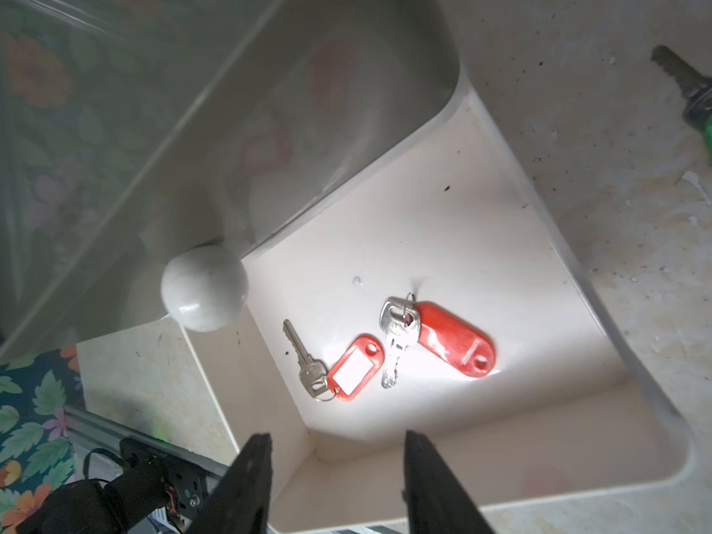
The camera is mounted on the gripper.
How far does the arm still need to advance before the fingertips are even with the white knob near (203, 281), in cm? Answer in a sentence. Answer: The axial distance from the jaws to the white knob near (203, 281) is 2.9 cm.
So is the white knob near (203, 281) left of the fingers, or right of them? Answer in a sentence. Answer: The white knob near (203, 281) is positioned to the gripper's left.
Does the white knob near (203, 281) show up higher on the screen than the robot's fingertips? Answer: Yes.
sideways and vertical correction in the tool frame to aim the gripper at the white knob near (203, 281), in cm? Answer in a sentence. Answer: The sideways and vertical offset from the gripper's axis to the white knob near (203, 281) is 4.1 cm to the left and 3.8 cm up.
